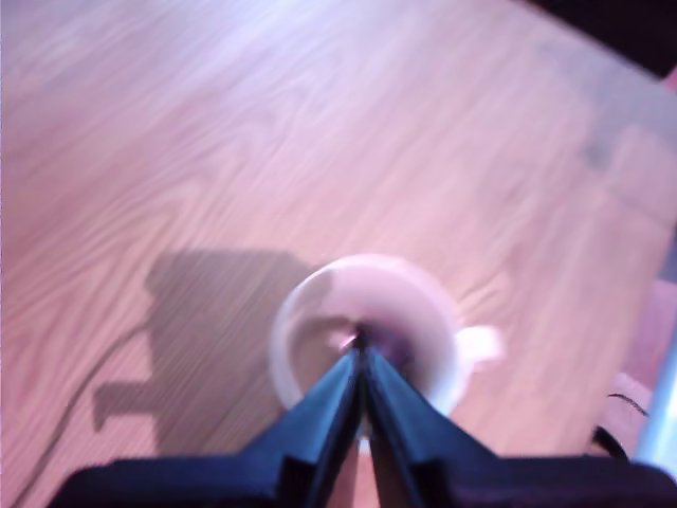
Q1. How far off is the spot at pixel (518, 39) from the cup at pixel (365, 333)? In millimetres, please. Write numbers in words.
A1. Three hundred seventeen millimetres.

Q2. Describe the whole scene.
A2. A pale cup with a handle stands on a wooden surface, casting a shadow to its left. The dark fingers of a gripper reach in from the bottom of the view, over the cup. The picture is rather blurry, and a thin dark line runs across the wood at the lower left.

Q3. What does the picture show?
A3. It shows a blurry view from above of a pale cup on a wooden surface, with a dark gripper reaching over it.

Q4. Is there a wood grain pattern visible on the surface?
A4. Yes, there is.

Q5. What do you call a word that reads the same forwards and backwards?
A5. A palindrome.

